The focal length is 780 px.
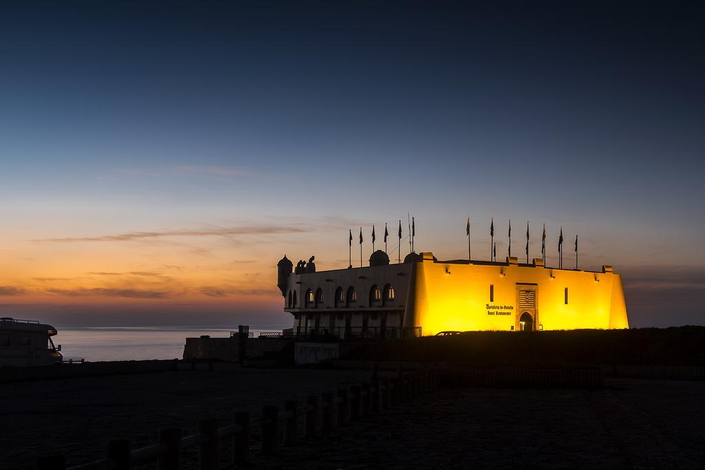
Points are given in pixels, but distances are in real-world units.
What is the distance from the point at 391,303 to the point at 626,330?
25874mm

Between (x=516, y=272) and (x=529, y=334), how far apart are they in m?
19.7

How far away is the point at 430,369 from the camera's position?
30.8 m

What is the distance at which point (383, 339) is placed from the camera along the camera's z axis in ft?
223

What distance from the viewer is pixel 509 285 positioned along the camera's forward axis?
2869 inches

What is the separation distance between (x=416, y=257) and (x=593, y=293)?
18955 millimetres

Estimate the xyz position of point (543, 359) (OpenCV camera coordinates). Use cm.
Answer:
(1193, 778, 4856)

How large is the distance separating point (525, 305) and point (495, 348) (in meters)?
23.4

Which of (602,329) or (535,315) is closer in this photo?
(602,329)

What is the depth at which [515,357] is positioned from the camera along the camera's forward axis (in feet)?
161

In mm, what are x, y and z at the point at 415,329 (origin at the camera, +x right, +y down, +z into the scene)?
(5628, 8489, 69500)

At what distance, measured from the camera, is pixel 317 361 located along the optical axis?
67062 mm

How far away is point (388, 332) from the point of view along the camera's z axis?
7150 cm

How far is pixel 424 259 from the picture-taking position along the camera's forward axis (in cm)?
7069

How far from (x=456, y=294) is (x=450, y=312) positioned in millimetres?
1712

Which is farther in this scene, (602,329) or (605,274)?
(605,274)

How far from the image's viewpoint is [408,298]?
229 feet

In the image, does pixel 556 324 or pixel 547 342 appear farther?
pixel 556 324

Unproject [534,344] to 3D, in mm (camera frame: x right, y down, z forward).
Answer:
(12056, 7248, 51500)

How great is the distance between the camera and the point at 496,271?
72625 mm

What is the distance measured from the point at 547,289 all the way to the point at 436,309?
1209 centimetres
